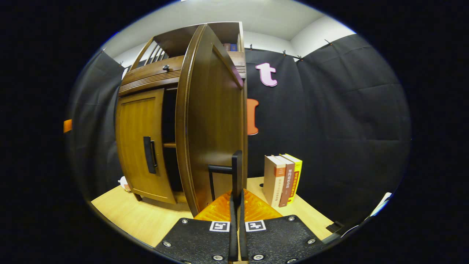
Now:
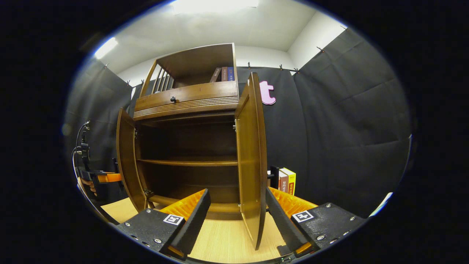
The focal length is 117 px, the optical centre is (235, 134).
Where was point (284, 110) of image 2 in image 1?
[285, 94]
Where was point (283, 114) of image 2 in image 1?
[283, 99]
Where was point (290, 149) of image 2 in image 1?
[289, 136]
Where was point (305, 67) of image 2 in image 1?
[309, 56]
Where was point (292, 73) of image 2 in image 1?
[295, 60]
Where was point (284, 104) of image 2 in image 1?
[285, 88]
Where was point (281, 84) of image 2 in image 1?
[284, 68]
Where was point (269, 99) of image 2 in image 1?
[271, 81]
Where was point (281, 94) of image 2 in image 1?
[283, 77]
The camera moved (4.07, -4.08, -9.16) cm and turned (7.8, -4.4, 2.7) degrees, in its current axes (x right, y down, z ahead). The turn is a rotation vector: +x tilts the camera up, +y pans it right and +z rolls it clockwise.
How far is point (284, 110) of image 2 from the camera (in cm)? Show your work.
Match in image 1: (285, 94)
Lens distortion: too large to triangulate
Depth by eye ≈ 107.0 cm
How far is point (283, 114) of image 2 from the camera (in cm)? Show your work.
Match in image 1: (283, 99)
Lens distortion: too large to triangulate
Depth by eye ≈ 106.3 cm
